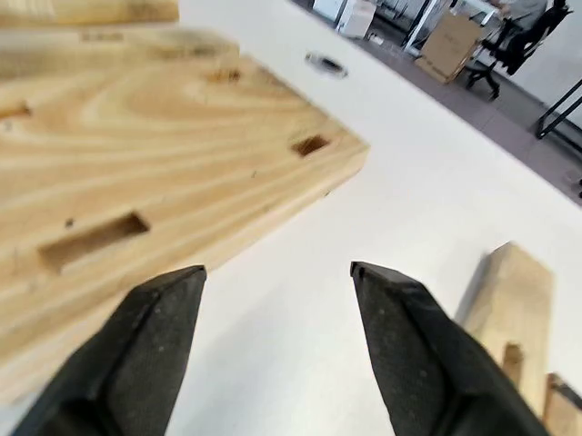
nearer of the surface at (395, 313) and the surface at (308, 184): the surface at (395, 313)
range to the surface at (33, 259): 11.1 cm
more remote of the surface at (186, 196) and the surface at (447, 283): the surface at (447, 283)
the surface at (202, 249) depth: 13.7 cm
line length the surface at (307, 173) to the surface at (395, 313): 14.4 cm
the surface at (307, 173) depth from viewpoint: 19.7 cm
